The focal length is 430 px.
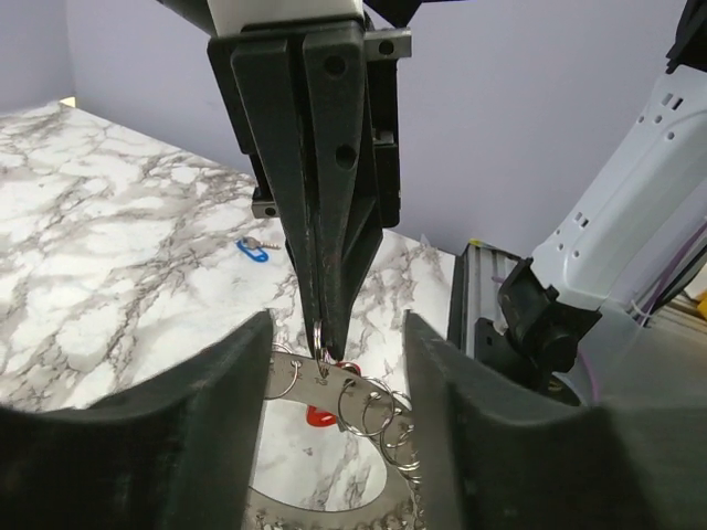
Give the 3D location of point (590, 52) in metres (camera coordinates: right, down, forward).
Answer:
(0.305, -0.284, 0.559)

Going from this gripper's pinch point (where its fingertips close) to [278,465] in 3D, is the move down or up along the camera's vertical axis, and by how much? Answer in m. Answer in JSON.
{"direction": "down", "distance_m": 0.138}

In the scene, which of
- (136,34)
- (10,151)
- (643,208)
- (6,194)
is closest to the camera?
(643,208)

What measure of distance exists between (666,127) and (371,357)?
1.078 feet

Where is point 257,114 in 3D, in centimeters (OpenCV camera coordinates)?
(-3.6, -5.7, 15.9)

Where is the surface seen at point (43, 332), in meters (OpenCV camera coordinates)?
(-0.274, 0.055, 0.375)

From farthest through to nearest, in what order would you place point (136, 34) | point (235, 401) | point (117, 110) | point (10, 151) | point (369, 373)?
point (117, 110), point (136, 34), point (10, 151), point (369, 373), point (235, 401)

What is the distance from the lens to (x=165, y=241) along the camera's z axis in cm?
51.9

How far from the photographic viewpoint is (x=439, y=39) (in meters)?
0.589

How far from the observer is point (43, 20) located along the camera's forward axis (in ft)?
2.159

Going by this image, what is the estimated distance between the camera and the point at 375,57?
0.539ft

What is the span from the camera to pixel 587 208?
36.6 centimetres

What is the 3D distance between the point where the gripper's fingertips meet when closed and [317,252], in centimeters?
3.8

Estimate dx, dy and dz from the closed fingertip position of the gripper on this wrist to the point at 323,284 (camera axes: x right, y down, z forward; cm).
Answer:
(-0.7, -1.3, 2.6)

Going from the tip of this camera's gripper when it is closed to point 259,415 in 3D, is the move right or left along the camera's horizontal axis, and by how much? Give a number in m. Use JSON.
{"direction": "left", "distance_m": 0.021}

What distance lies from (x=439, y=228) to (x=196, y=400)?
696 millimetres

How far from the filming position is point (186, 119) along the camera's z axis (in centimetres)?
74.1

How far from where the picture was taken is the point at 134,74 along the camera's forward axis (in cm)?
71.9

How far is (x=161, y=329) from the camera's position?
0.415m

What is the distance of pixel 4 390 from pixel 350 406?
304 millimetres

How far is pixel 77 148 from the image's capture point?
0.623 metres

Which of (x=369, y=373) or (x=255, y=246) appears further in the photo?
(x=255, y=246)

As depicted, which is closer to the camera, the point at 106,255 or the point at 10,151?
the point at 106,255

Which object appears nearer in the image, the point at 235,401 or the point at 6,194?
the point at 235,401

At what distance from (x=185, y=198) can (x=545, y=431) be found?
2.066 ft

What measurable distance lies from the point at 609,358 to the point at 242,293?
49.8 centimetres

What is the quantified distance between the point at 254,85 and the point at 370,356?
0.358 m
